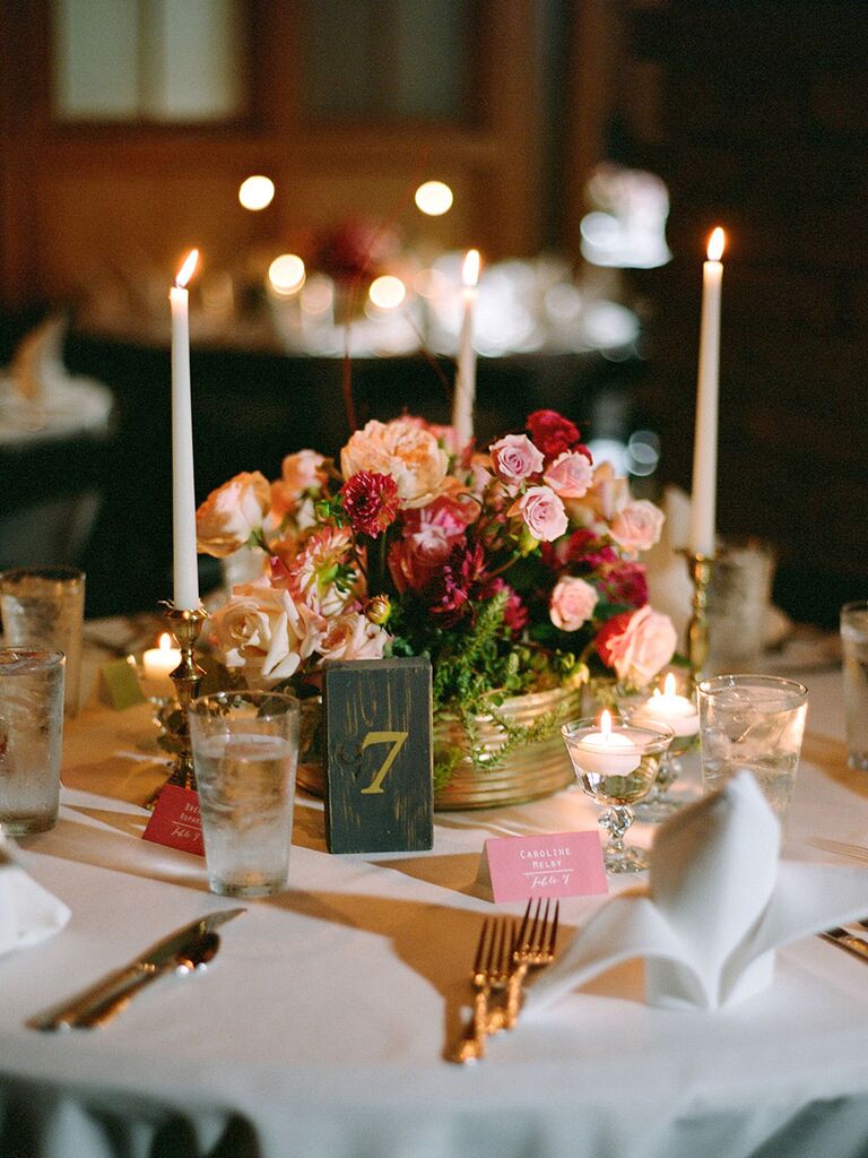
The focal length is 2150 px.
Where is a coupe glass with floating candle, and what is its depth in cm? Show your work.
Pixel: (617, 775)
Edges: (607, 709), (625, 872)
Size in the image = √((625 − 607)² + (872 − 709)²) = 164 px
Real size ≈ 11.6 cm
Depth = focal length × real size ÷ size in the image = 2150 × 11.6 ÷ 164 = 152.1 cm
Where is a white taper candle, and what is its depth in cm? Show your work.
Pixel: (183, 447)
Edges: (183, 607), (190, 252)
Size in the image = √((190 − 183)² + (607 − 252)²) = 355 px
Real size ≈ 25.1 cm
Depth = focal length × real size ÷ size in the image = 2150 × 25.1 ÷ 355 = 152.0 cm
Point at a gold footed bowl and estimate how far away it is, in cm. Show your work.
Pixel: (469, 778)
Edges: (300, 762), (566, 751)
Size in the image = √((566 − 300)² + (762 − 751)²) = 266 px
Real size ≈ 20.1 cm
Depth = focal length × real size ÷ size in the image = 2150 × 20.1 ÷ 266 = 162.5 cm
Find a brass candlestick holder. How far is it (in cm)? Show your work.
Pixel: (182, 696)
Edges: (152, 805), (187, 611)
Size in the image = √((187 − 152)² + (805 − 611)²) = 197 px
Real size ≈ 14.5 cm
Depth = focal length × real size ÷ size in the image = 2150 × 14.5 ÷ 197 = 158.2 cm
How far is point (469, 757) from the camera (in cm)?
159.9
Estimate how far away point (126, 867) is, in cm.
151.4
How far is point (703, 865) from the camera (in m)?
1.327
